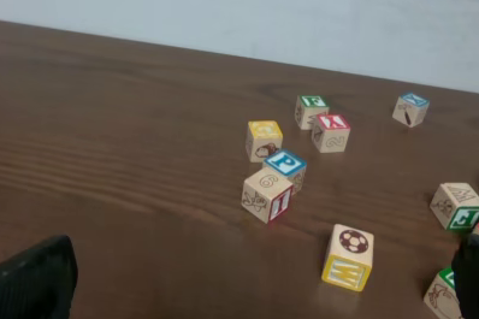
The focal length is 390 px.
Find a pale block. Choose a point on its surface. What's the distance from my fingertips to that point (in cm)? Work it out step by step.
Where the fingertips would meet: at (257, 258), depth ≈ 9.5 cm
Pale block: at (348, 265), depth ≈ 27.0 cm
Forward = object depth - fingertip depth = 27.0 - 9.5 = 17.5 cm
Right of the fingertips ≈ 6.1 cm
Down from the fingertips ≈ 6.7 cm
Straight-line distance = √(forward² + right² + down²) = √(17.5² + 6.1² + 6.7²) = 19.7 cm
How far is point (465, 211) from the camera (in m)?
0.33
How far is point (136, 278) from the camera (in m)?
0.27
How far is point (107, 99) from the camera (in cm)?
46.4
